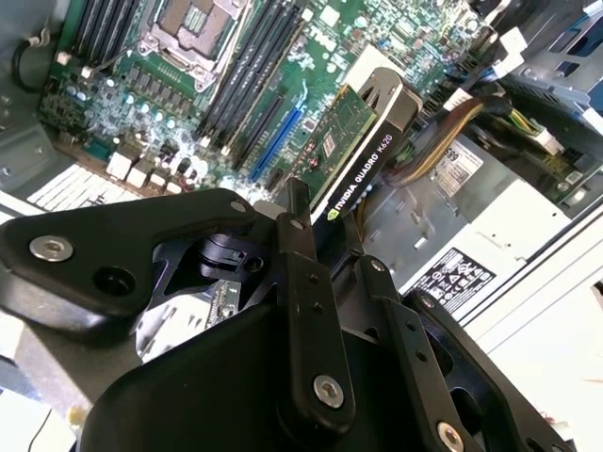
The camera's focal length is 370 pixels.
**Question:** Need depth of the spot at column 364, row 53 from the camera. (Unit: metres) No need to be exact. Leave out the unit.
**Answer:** 0.33

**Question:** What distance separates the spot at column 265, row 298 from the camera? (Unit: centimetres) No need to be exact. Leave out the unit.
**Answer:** 10

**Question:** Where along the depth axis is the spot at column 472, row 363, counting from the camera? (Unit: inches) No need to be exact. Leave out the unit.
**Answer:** 4

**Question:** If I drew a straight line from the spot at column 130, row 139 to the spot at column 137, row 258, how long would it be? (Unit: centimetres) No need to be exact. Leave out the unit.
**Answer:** 34

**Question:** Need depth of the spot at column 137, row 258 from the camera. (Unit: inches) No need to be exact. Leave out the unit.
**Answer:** 3

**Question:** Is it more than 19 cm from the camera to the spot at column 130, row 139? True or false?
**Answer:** True.

